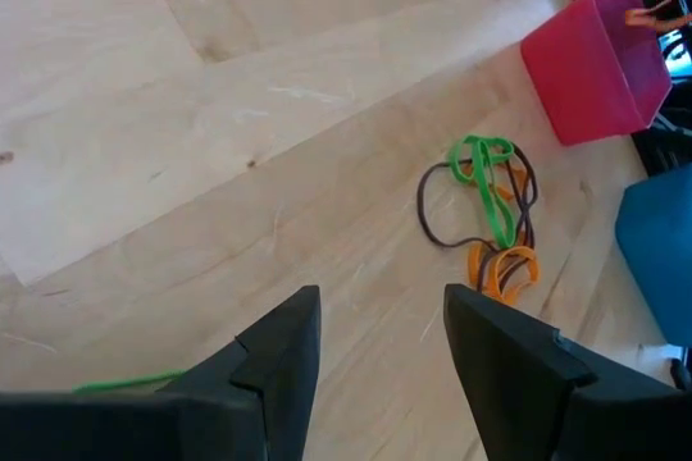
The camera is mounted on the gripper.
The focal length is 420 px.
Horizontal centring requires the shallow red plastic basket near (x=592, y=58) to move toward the left.
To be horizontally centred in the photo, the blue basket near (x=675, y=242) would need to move left.
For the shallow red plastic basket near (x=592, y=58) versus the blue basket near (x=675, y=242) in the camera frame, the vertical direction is up.
